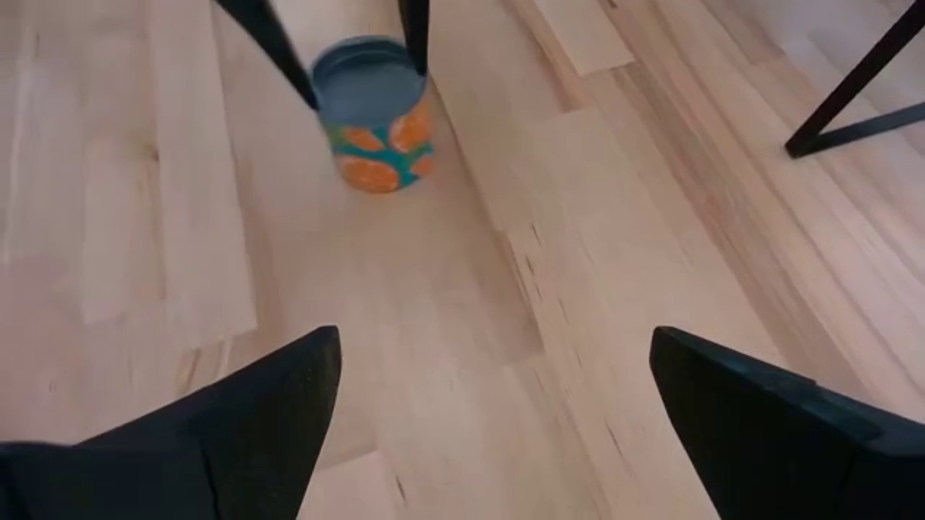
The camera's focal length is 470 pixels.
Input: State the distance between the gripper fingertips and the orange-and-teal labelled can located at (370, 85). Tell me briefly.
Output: It measures 18.8 cm.
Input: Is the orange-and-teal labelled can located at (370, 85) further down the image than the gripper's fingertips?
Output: No.
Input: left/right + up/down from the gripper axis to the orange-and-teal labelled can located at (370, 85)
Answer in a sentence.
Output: Move the gripper 5.9 cm to the left and 5.6 cm up.
